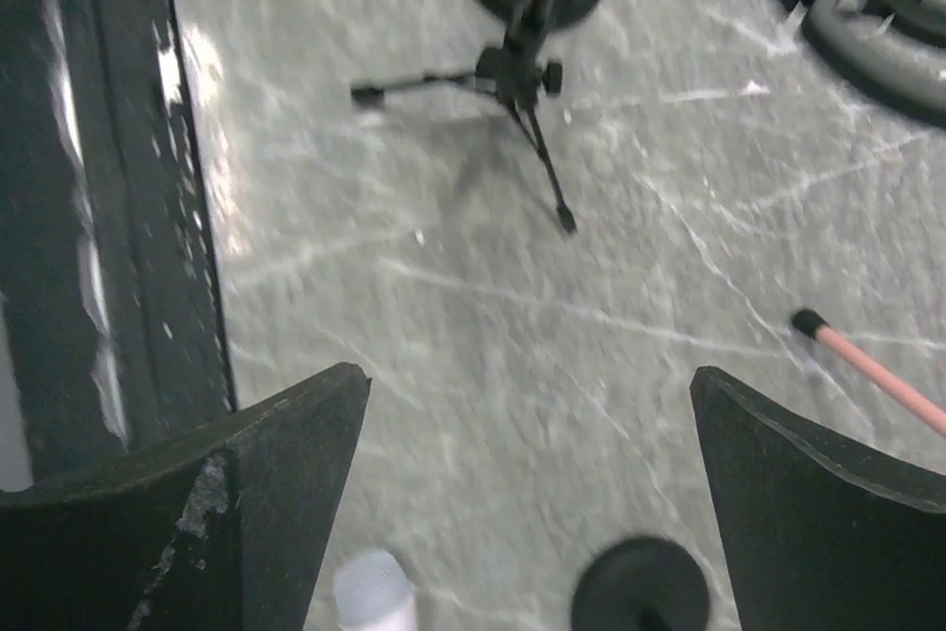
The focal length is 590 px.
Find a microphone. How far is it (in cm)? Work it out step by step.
Position in the image: (372, 589)
Edge pixels: (333, 589), (414, 589)
Span in the image = 414 − 333 = 81 px
Actual span ≈ 5.4 cm
Distance = focal length × actual span ÷ span in the image = 590 × 5.4 ÷ 81 = 39.3 cm
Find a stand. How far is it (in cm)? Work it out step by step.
Position in the image: (642, 587)
Edge pixels: (579, 583), (706, 583)
Span in the image = 706 − 579 = 127 px
Actual span ≈ 9.9 cm
Distance = focal length × actual span ÷ span in the image = 590 × 9.9 ÷ 127 = 46.0 cm
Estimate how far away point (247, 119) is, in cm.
38.9
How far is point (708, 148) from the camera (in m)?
0.466
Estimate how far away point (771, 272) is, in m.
0.477
